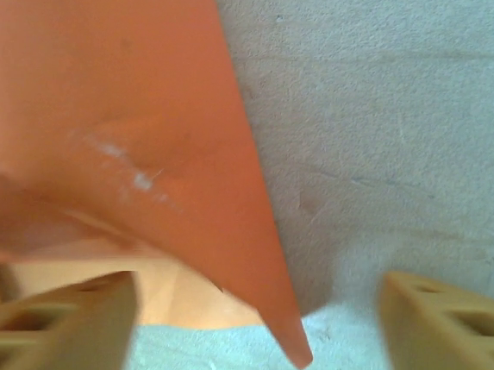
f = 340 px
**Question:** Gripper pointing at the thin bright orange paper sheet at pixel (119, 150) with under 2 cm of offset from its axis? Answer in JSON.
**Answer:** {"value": false}

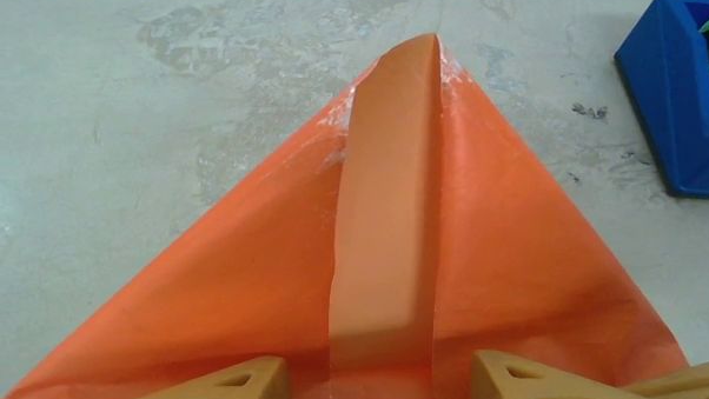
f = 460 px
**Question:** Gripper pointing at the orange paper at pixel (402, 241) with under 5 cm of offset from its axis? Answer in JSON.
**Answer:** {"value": true}

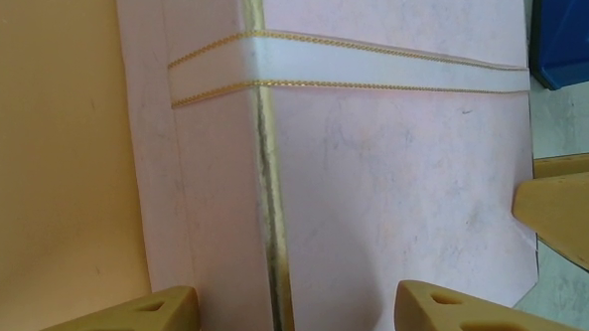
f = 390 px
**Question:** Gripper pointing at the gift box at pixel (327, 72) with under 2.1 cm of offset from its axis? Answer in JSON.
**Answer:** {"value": false}

